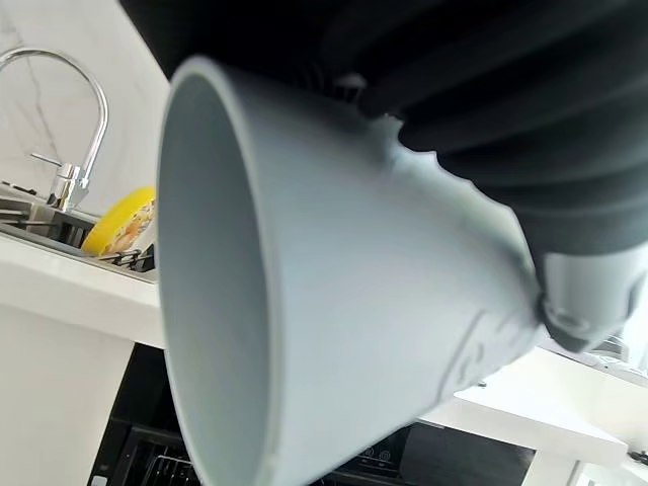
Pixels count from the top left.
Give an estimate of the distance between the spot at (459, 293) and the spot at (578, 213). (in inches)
1.1 in

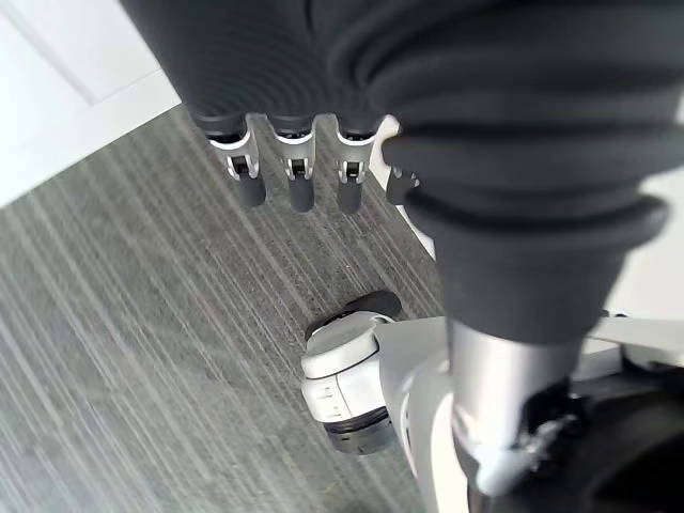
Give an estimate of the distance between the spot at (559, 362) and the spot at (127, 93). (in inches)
28.9 in

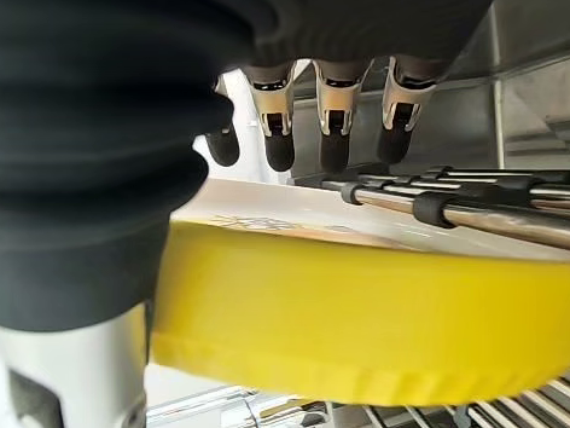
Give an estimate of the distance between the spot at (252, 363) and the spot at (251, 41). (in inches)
2.9 in

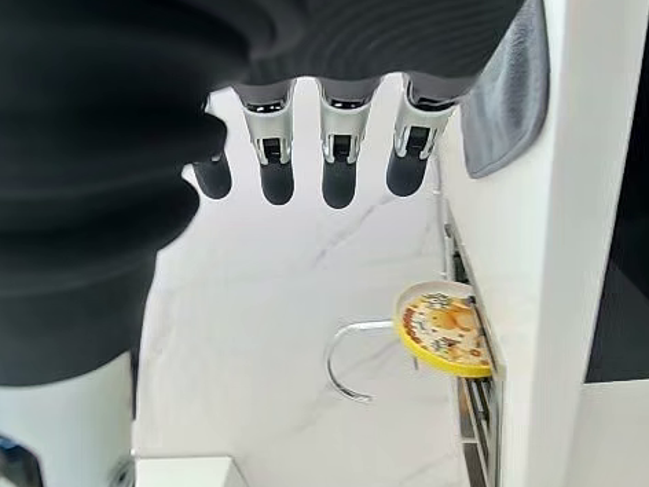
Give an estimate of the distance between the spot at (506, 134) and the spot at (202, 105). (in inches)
14.1 in

